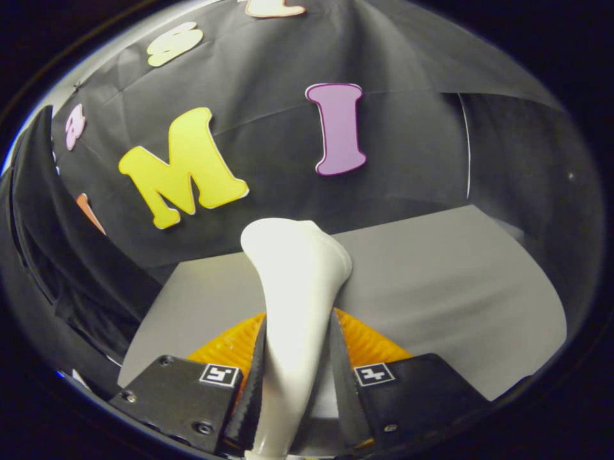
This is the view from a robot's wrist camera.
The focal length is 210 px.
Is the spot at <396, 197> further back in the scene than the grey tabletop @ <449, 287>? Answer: Yes
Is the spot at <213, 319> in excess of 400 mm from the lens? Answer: No
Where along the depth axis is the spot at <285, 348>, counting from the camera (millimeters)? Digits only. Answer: 104
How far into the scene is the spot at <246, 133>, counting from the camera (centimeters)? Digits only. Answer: 45.9
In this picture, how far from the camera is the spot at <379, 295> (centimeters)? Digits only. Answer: 16.5
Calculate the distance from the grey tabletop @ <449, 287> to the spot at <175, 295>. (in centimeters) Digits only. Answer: 34.8
